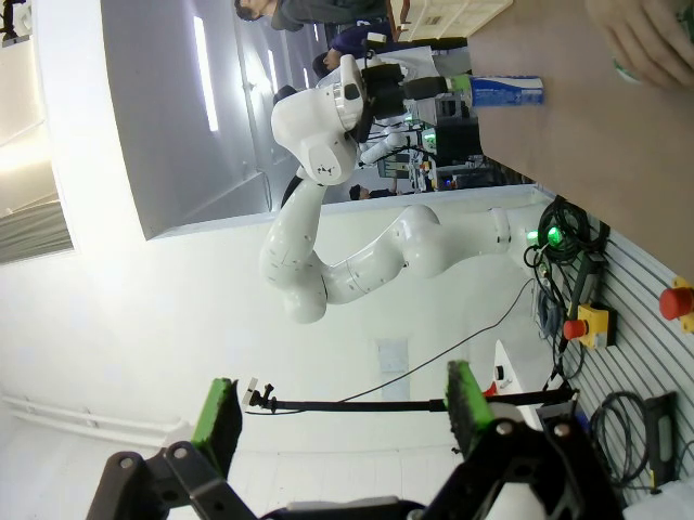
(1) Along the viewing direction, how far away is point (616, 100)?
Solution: It's 34.7 centimetres away.
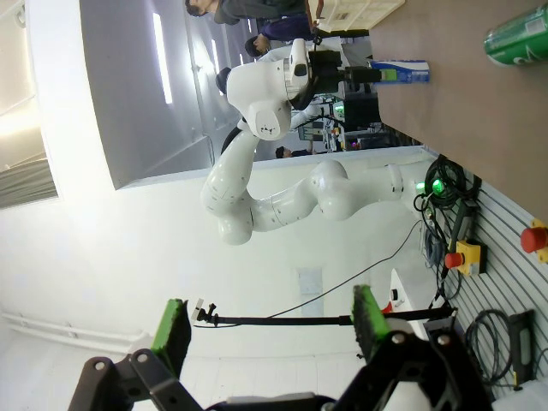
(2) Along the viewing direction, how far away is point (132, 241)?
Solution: It's 211.8 centimetres away.
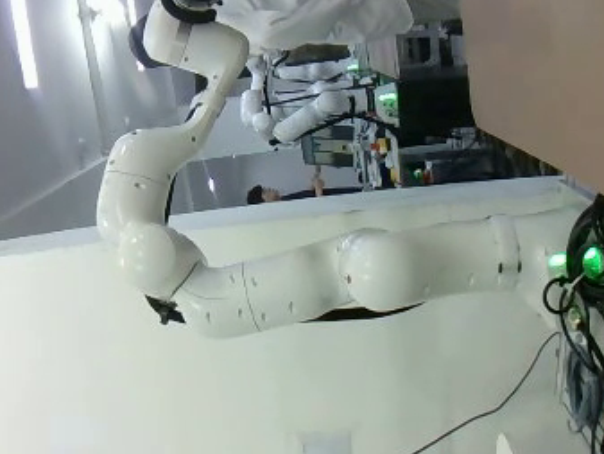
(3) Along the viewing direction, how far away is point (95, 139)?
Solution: It's 362.3 centimetres away.
